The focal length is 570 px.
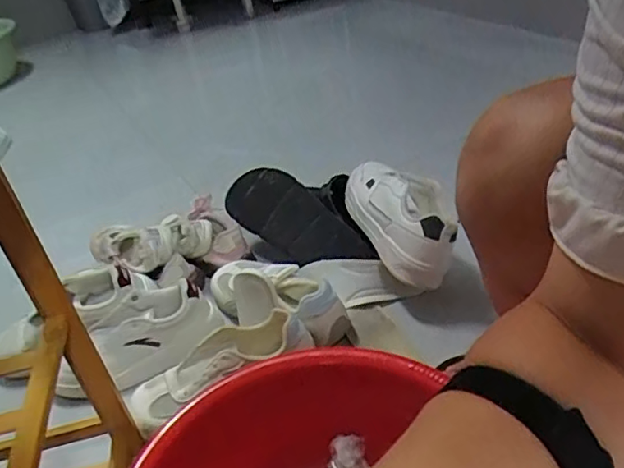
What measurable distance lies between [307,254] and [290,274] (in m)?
0.082

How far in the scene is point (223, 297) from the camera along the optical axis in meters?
0.907

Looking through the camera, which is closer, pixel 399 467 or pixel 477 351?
pixel 399 467

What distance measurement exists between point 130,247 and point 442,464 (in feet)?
2.700

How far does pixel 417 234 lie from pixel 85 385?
468 millimetres

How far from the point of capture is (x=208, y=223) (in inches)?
39.30

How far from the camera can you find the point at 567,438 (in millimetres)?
246

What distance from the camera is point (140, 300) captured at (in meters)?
0.847

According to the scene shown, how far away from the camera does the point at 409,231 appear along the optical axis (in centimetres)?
81.7

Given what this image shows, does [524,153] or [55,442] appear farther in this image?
[55,442]

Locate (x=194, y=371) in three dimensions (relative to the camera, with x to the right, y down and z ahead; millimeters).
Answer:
(-152, 178, 735)

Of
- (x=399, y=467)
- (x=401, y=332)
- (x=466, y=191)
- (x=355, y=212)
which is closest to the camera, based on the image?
(x=399, y=467)

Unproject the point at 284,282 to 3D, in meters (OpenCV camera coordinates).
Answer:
(-0.041, 0.071, 0.843)

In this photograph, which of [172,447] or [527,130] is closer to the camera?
[527,130]

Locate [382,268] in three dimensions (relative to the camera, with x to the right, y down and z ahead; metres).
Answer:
(0.111, 0.054, 0.897)

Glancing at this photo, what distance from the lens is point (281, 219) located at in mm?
979

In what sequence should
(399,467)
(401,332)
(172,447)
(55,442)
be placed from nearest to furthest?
(399,467), (172,447), (55,442), (401,332)

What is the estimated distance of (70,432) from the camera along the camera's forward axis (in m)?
0.675

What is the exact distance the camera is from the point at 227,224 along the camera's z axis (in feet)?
3.436

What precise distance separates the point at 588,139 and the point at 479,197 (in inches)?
3.68

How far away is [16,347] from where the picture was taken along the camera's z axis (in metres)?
0.872

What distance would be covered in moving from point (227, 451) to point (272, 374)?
3.74 inches

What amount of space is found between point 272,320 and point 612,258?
565 millimetres
